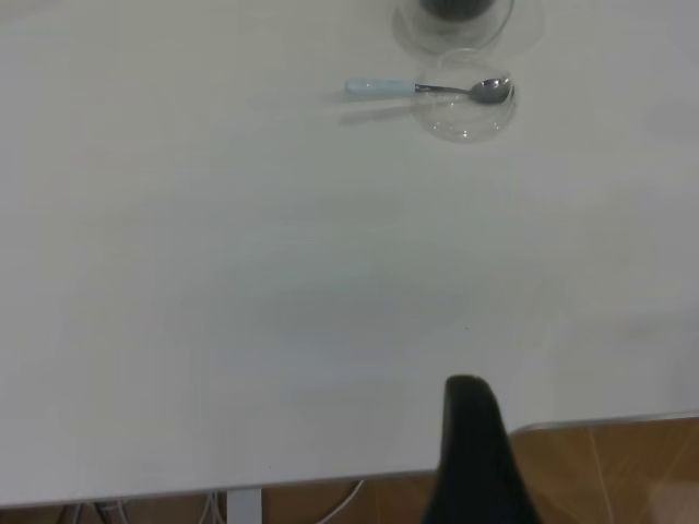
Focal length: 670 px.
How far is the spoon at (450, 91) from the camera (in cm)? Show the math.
Real span ≈ 13.8 cm
Edges: (346, 91), (509, 91)
Span in the image = 509 − 346 = 163 px
Depth = focal length × real span / span in the image = 670 × 13.8 / 163 = 56.7 cm
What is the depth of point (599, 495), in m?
1.10
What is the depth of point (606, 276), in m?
0.50
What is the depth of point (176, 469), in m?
0.45
